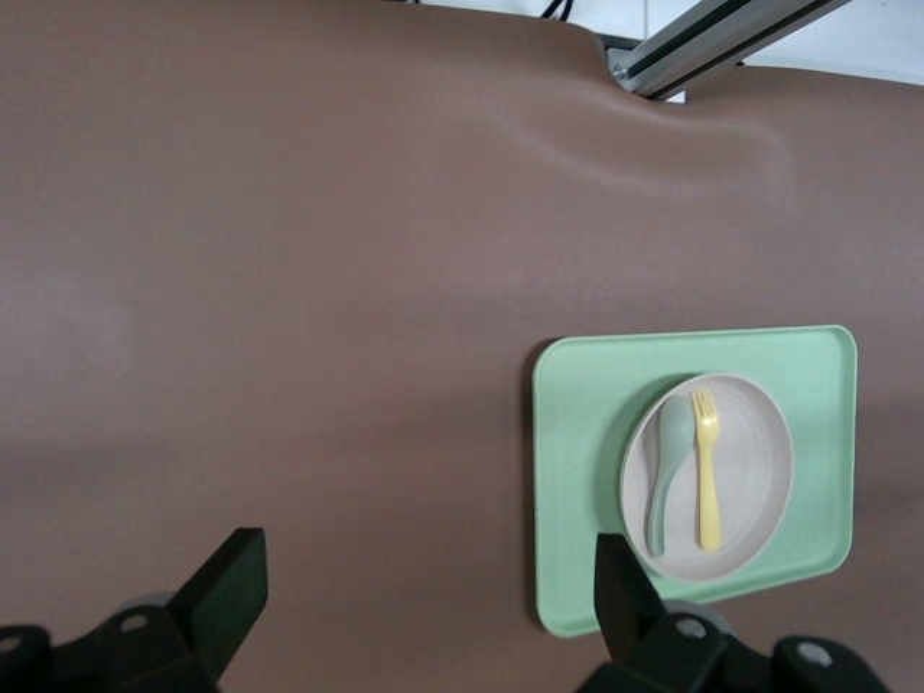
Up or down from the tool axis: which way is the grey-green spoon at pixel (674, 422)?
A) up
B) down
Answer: B)
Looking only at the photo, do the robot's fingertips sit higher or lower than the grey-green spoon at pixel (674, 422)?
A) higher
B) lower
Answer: B)
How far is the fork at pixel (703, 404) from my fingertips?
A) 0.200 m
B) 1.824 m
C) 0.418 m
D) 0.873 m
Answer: C)
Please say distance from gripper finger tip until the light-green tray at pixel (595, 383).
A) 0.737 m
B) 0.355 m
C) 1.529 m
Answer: B)
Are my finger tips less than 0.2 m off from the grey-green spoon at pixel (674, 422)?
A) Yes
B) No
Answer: B)
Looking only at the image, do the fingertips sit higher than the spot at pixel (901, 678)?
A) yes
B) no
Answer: A)
